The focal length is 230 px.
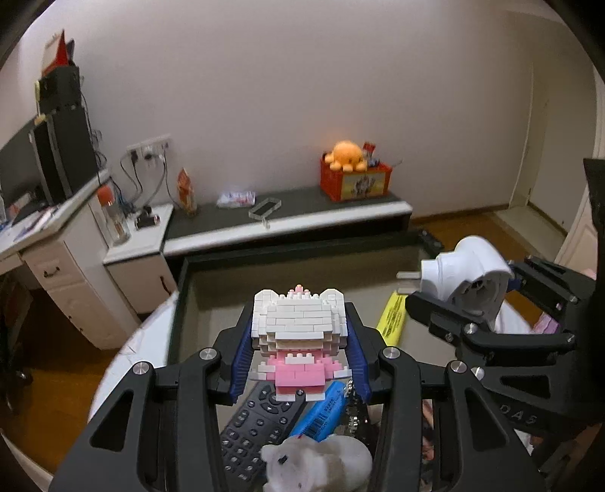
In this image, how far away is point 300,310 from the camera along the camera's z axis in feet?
0.287

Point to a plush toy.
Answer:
[318, 467]

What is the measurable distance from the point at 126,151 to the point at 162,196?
1.016ft

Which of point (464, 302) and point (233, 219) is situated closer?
point (464, 302)

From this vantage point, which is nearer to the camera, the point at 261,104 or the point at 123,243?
the point at 123,243

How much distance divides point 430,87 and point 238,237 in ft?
4.730

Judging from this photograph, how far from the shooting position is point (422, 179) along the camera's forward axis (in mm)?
1441

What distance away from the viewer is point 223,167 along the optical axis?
3.424 feet

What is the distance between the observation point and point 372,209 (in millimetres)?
1042

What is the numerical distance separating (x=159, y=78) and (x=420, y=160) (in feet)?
5.221

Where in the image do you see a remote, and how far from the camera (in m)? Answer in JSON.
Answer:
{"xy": [261, 428], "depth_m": 0.133}

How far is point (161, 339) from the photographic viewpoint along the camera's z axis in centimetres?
20.7

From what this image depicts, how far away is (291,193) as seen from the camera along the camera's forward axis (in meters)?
1.171

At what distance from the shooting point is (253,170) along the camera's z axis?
43.37 inches

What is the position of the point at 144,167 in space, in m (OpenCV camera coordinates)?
(-0.725, -0.388, 0.892)

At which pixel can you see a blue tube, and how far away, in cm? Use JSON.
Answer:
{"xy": [321, 414], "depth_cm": 14.2}

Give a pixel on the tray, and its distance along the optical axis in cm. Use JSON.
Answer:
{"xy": [182, 295], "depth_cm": 20.1}

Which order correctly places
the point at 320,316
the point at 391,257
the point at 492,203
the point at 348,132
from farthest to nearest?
the point at 492,203 → the point at 348,132 → the point at 391,257 → the point at 320,316

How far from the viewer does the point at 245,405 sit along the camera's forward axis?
14.9 centimetres

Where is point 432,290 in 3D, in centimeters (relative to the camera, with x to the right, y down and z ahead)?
(7.9, 2.4, 11.9)

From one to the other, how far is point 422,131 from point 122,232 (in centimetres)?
175.5
